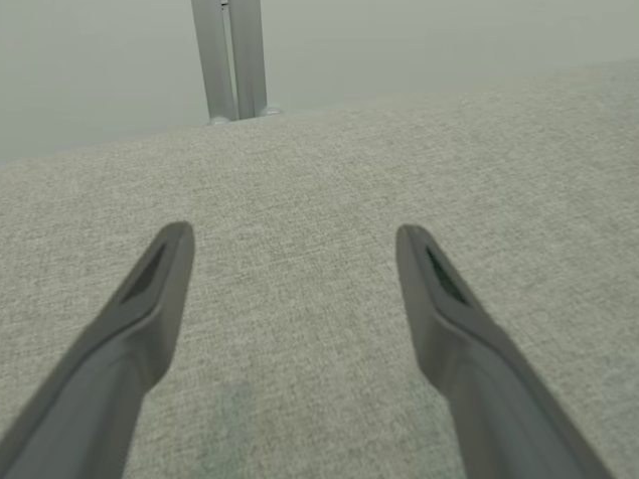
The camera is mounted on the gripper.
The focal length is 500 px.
Need the farther of pixel [27, 80] and pixel [281, 426] from the camera. pixel [27, 80]
How far away from the viewer does pixel [105, 471] sit? 6.7 centimetres
What distance is pixel [352, 125] from the camera at? 27.2 centimetres
